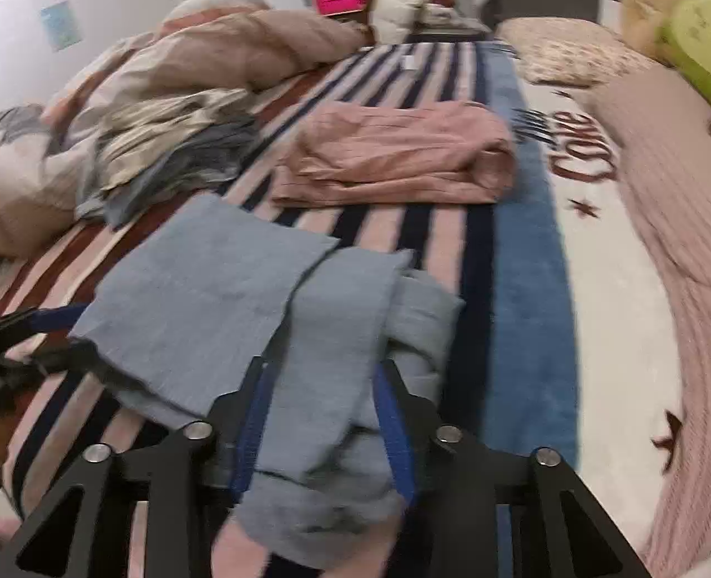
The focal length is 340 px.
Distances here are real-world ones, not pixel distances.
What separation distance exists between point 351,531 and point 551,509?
4.58 inches

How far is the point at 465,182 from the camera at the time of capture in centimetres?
31.8

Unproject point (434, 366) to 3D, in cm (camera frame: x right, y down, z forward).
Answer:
(4.4, 4.2, 18.2)

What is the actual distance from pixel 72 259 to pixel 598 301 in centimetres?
63.6

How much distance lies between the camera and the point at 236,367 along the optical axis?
18.4 cm

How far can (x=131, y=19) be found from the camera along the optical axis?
1653 mm

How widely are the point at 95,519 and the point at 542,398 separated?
0.221 meters

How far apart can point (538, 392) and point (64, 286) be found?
0.539 meters

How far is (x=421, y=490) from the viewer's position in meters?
0.064

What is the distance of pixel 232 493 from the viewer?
61 mm

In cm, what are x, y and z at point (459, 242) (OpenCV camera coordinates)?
(9.2, -3.9, 28.8)

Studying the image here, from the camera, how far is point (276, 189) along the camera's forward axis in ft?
1.151

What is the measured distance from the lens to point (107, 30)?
4.912ft

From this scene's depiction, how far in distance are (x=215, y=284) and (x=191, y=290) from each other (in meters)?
0.018

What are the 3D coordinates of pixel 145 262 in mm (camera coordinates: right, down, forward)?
(-161, -20, 228)

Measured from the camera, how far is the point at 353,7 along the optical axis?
179.0cm

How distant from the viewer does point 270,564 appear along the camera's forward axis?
0.455ft

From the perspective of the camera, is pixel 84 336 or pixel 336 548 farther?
pixel 84 336

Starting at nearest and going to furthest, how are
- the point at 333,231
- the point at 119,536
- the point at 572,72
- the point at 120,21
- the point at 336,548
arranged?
the point at 119,536 < the point at 336,548 < the point at 333,231 < the point at 572,72 < the point at 120,21

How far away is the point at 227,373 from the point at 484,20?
6.742 feet

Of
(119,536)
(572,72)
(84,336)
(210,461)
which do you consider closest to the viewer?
(119,536)

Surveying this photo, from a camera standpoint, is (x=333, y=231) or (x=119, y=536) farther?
(x=333, y=231)

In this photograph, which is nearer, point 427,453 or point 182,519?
point 182,519
